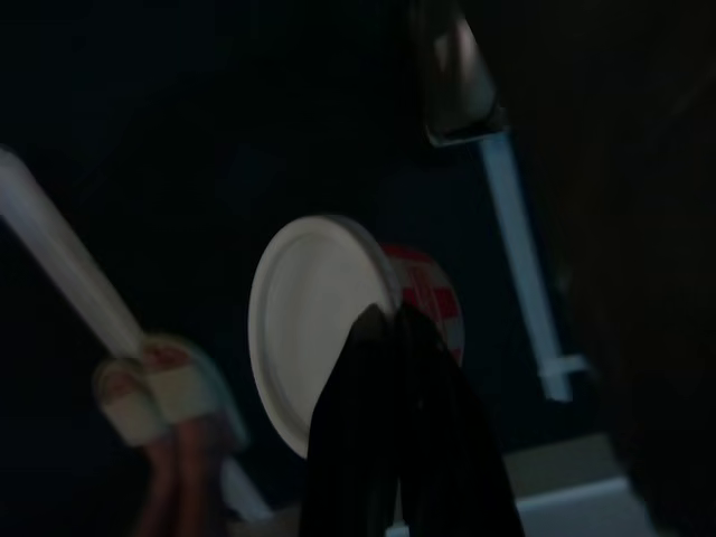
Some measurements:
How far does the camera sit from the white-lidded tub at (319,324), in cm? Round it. 15 centimeters
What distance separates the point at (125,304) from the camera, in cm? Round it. 57 centimeters
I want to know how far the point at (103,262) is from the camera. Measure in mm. 544 millimeters
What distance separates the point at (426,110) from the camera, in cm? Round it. 44 centimeters
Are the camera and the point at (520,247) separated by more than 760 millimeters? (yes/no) no
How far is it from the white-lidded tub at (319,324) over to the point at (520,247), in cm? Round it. 40 centimeters
